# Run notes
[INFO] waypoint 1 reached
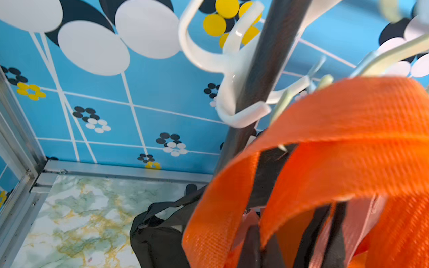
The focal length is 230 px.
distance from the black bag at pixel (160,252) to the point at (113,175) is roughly 0.26 metres
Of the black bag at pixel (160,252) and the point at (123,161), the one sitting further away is the point at (123,161).
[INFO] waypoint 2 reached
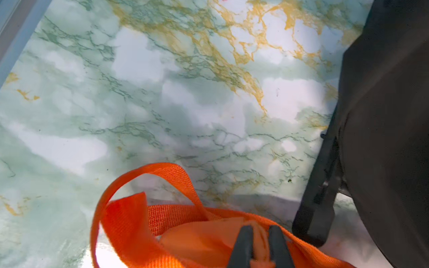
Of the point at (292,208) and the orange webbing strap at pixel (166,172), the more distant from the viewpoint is the point at (292,208).
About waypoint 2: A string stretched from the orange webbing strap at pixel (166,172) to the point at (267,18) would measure 0.17 metres.
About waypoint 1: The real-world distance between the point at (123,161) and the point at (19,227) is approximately 0.19 metres.
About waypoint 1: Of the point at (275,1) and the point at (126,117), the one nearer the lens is the point at (275,1).
